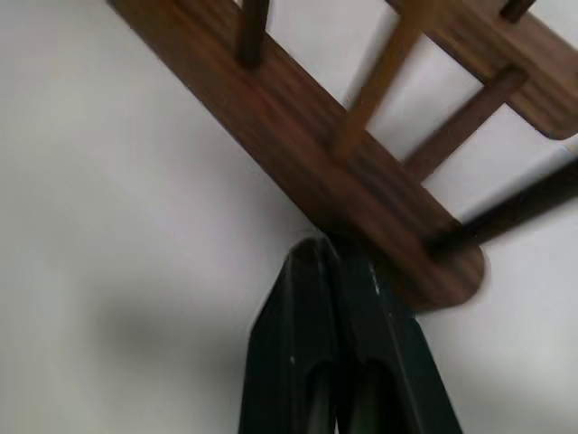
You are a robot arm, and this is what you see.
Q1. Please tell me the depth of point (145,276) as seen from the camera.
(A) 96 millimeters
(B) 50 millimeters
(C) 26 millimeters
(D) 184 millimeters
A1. A

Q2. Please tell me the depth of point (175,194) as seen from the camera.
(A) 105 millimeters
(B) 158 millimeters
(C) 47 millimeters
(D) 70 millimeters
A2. A

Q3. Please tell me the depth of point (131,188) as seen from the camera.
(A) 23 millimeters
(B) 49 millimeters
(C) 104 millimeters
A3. C

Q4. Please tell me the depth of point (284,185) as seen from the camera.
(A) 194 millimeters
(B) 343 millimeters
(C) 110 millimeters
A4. C

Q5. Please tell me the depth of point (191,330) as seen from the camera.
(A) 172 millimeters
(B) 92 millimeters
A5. B

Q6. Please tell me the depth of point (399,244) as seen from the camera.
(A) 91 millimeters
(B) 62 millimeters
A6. A

